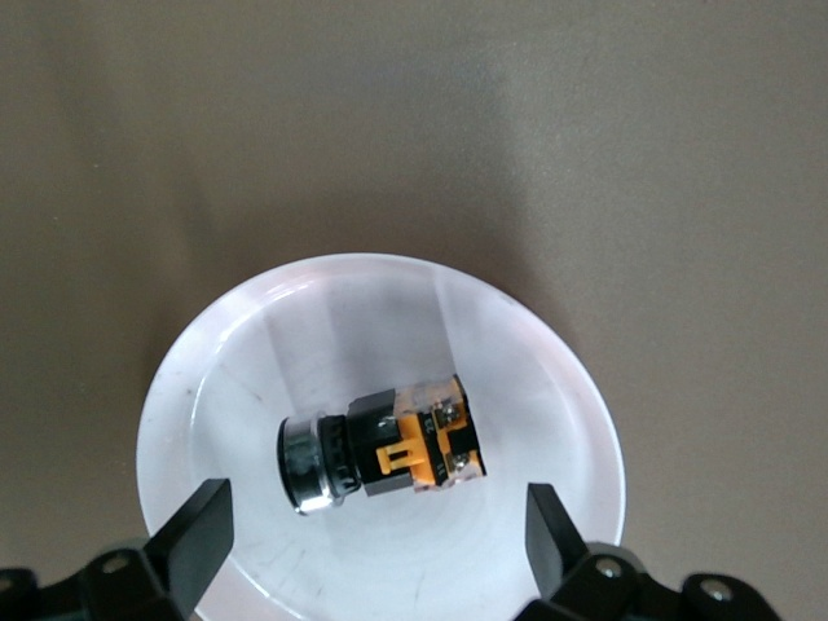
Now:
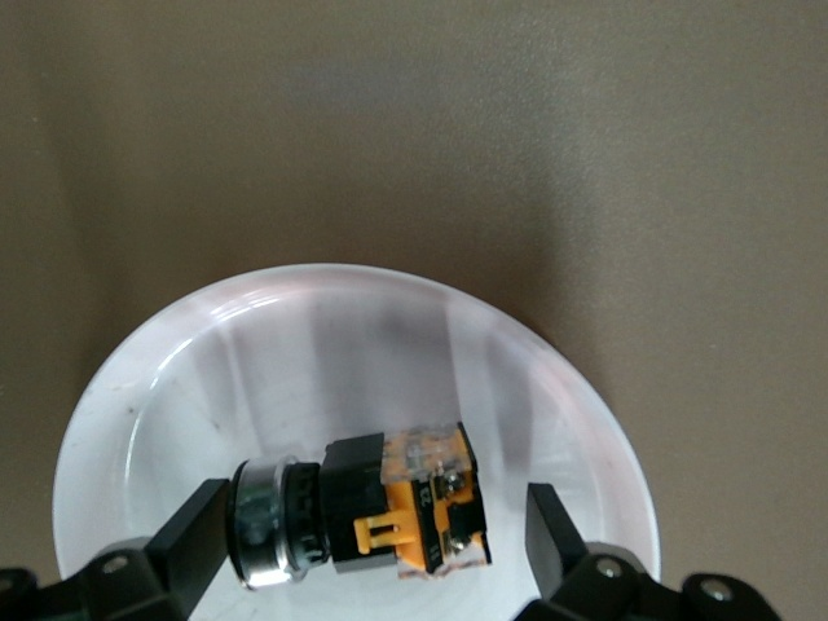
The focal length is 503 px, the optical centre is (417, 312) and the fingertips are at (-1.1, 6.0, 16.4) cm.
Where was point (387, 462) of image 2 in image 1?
[398, 405]
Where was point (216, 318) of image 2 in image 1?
[252, 310]
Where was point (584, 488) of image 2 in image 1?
[560, 419]
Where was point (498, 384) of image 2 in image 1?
[483, 340]
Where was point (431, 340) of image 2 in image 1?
[426, 309]
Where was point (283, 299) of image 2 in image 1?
[304, 288]
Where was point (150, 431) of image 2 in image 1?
[206, 407]
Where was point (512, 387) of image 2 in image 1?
[495, 341]
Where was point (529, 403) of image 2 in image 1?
[510, 353]
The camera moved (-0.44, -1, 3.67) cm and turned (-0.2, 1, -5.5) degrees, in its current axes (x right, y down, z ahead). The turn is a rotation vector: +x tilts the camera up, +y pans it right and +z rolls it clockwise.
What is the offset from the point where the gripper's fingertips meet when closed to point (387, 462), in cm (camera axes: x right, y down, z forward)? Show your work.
Same point in image 1: (398, 405)
Lens distortion: small
Corrected for the turn = (398, 405) rotated by (0.2, -1, 5.5) degrees = (380, 401)
Parallax in y = 401 - 462 = -61 px
Pixels from centre = 401 - 312 = 89 px
Depth = (focal length * move down - pixels from centre * move ahead) / parallax = (503 * (-1) - 89 * 3.67) / (-61) = (-503 - 326.63) / (-61) = -829.63 / (-61) = 13.6 cm
Right of the camera = (x - centre x) * depth / focal length = (387 - 417) * 13.6 / 503 = -0.8 cm
Down from the camera = (y - centre y) * depth / focal length = (462 - 312) * 13.6 / 503 = 4.1 cm
From the fingertips = (right, down, depth) - fingertips = (-0.8, 4.1, 13.6) - (-1.1, 6.0, 16.4) = (0.3, -1.9, -2.8) cm
Would closing now pinch that exact spot? no
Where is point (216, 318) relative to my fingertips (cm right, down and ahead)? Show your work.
Same point in image 1: (252, 310)
Lens distortion: small
Corrected for the turn = (252, 310) rotated by (0.2, -1, 5.5) degrees = (243, 292)
Parallax in x = 243 - 216 = 27 px
Pixels from centre = 243 - 417 = -174 px
Depth = (focal length * move right - pixels from centre * move ahead) / parallax = (503 * (-0.44) - (-174) * 3.67) / 27 = (-221.32 - (-638.58)) / 27 = 417.26 / 27 = 15.5 cm
Right of the camera = (x - centre x) * depth / focal length = (216 - 417) * 15.5 / 503 = -6.2 cm
Down from the camera = (y - centre y) * depth / focal length = (318 - 312) * 15.5 / 503 = 0.2 cm
From the fingertips = (right, down, depth) - fingertips = (-6.2, 0.2, 15.5) - (-1.1, 6.0, 16.4) = (-5.1, -5.8, -0.9) cm
Would closing now pinch that exact spot? no
